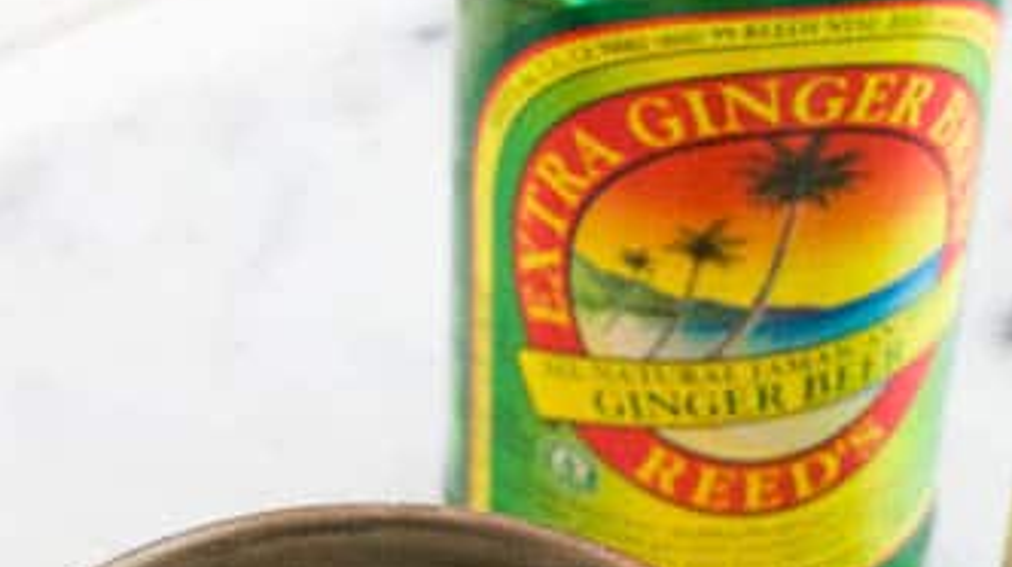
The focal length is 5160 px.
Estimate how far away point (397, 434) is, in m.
0.623
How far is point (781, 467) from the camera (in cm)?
56.2
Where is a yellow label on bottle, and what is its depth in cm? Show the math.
Pixel: (730, 288)
Opposite edges: (656, 562), (803, 7)
Span in the image = √((803 − 656)² + (562 − 7)²) = 574 px
Physical span ≈ 6.1 cm
Distance from the camera = focal length × physical span / span in the image = 5160 × 6.1 / 574 = 54.8 cm
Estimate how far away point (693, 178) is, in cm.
53.6
